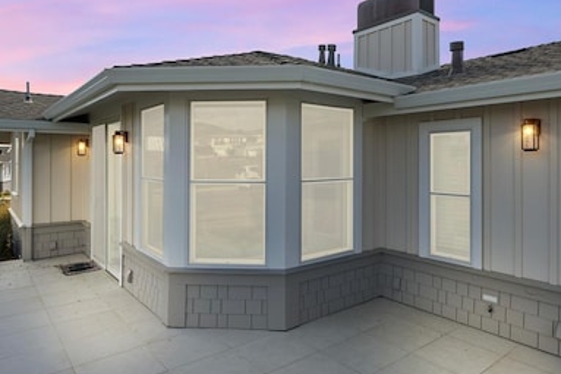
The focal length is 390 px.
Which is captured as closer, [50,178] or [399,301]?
[399,301]

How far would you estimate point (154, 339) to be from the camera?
4.52m

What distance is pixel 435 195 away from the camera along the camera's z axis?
470cm

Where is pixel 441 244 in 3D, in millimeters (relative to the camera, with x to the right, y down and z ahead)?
(2046, 715, 4723)

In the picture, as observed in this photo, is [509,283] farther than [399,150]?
No

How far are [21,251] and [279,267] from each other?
6.40 meters

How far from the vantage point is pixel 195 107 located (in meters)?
4.53

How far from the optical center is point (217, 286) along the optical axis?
4660 millimetres

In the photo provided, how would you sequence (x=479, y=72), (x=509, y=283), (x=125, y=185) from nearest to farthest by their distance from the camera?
(x=509, y=283) → (x=479, y=72) → (x=125, y=185)

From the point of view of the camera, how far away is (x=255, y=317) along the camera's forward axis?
4604mm

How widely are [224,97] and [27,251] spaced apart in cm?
600

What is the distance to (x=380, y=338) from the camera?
4256 mm

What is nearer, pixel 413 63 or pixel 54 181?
pixel 413 63

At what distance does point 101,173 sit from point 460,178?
5.90 metres

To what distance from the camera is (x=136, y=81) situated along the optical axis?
424cm

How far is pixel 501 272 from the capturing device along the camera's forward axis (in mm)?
4042

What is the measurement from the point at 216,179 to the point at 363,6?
498 cm

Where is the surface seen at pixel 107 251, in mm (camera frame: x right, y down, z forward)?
(-2894, 1067, 7148)

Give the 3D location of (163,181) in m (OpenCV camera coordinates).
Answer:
(-1.37, -0.09, 4.87)

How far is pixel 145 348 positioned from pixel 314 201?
236 centimetres

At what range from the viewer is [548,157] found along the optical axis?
3541mm

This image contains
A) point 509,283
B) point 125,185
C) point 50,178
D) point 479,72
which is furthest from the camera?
point 50,178

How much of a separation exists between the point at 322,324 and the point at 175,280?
1797 mm
